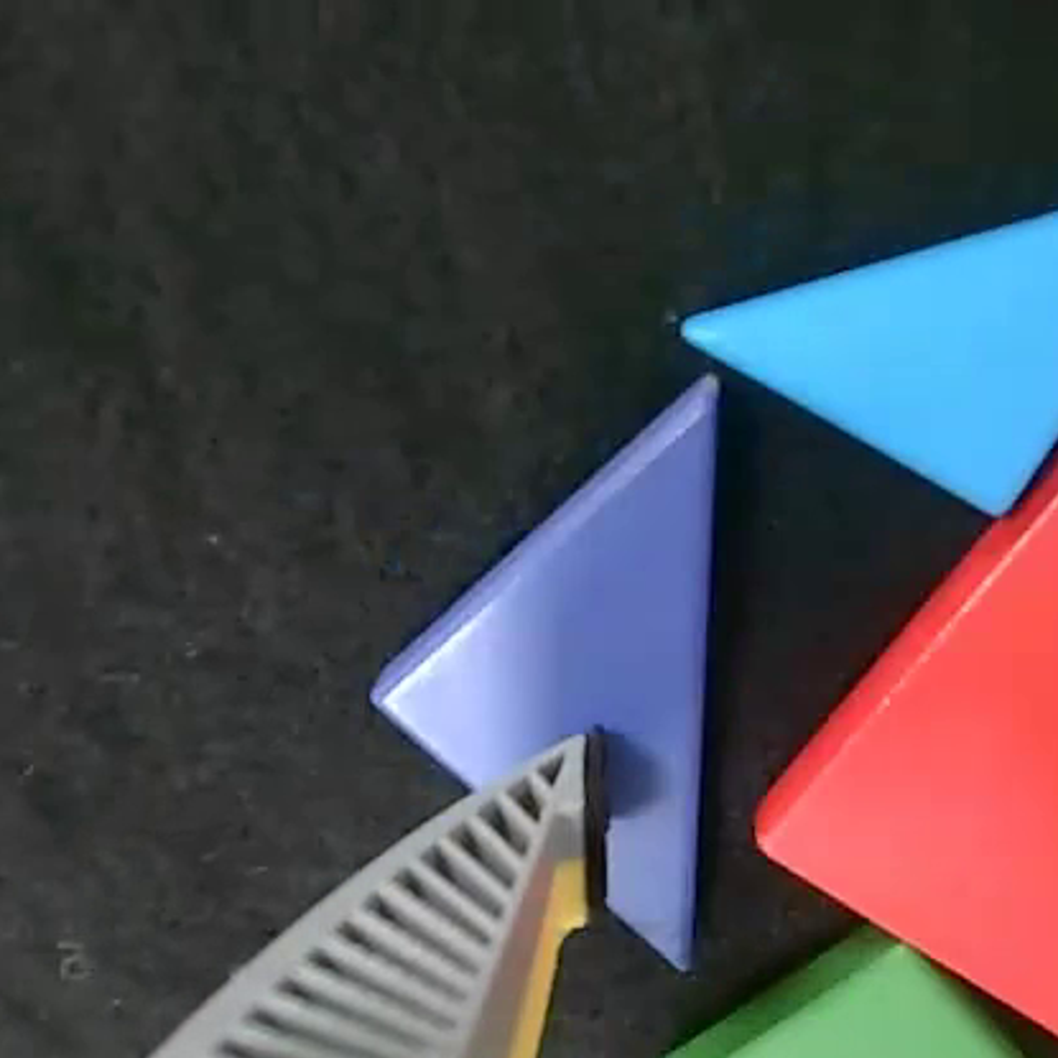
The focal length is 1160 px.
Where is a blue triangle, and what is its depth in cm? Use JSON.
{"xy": [967, 345], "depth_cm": 10.3}
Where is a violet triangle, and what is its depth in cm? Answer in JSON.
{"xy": [597, 664], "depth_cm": 11.8}
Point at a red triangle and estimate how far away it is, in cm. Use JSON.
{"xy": [1043, 740], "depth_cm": 11.6}
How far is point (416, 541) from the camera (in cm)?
11.7
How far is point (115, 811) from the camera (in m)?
0.13
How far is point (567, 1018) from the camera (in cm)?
14.0
